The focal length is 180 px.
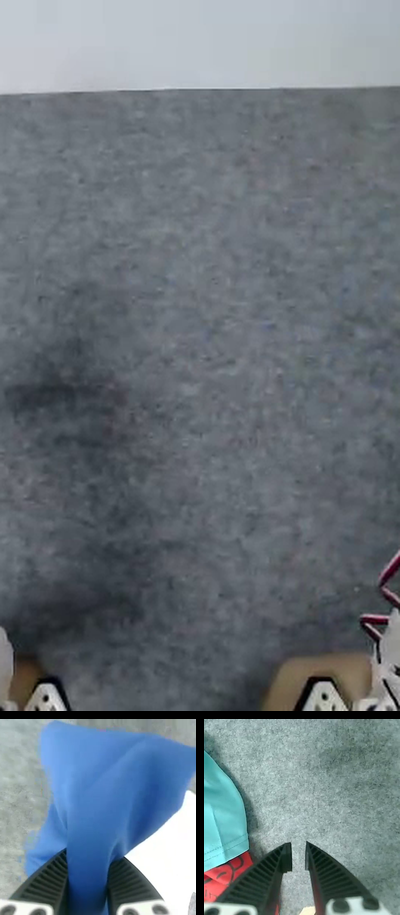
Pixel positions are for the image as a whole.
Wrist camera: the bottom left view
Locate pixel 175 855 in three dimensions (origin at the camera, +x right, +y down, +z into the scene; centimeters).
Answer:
(10.8, 5.4, 25.7)

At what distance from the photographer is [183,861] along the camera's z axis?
0.845 ft

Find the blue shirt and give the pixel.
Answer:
(111, 800)

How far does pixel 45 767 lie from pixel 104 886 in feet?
0.600

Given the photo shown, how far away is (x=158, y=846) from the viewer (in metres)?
0.255

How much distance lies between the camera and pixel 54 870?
10.1 cm

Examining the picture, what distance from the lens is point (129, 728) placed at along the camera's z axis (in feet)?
0.785

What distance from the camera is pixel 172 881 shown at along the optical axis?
258 mm

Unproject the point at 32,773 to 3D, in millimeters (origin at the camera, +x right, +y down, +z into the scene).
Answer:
(-83, -55, 238)

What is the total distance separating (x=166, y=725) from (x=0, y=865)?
284mm

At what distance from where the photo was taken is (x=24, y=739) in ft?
0.769

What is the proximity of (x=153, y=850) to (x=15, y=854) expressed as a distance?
0.186 metres

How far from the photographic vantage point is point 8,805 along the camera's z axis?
24.0 cm

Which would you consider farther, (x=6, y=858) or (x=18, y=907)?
(x=6, y=858)

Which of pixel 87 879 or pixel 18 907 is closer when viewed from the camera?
pixel 18 907

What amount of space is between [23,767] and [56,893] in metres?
0.195

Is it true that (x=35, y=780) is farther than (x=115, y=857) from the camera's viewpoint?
Yes

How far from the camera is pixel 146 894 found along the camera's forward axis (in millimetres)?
84
